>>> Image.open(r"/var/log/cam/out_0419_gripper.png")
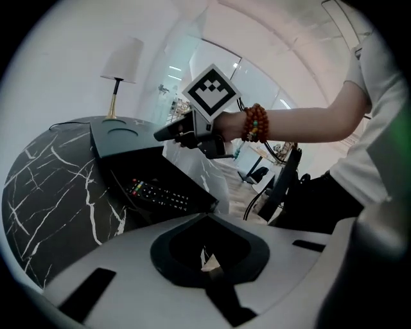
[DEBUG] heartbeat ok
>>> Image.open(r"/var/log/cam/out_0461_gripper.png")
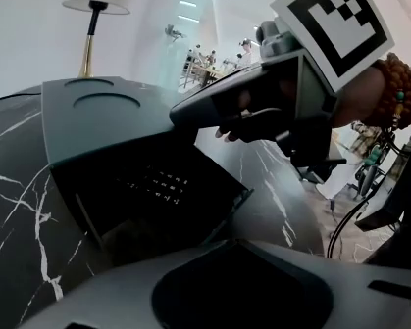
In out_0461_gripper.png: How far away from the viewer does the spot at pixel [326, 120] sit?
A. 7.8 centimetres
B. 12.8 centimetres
A.
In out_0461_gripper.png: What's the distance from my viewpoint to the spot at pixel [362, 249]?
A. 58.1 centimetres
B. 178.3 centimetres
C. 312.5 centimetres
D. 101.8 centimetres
D.
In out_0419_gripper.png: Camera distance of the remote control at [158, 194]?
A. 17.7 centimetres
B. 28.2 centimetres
A.
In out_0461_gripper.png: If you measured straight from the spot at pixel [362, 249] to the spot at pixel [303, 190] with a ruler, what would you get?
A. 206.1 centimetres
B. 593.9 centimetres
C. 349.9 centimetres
A.
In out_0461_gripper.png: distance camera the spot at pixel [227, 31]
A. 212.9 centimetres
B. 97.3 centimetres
A.
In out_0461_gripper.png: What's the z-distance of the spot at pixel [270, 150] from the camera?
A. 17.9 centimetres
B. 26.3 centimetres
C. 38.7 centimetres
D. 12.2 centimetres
C.
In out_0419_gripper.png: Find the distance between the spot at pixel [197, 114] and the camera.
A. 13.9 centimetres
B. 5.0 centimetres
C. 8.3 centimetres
A.
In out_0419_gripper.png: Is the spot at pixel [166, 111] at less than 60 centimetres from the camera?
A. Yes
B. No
B.
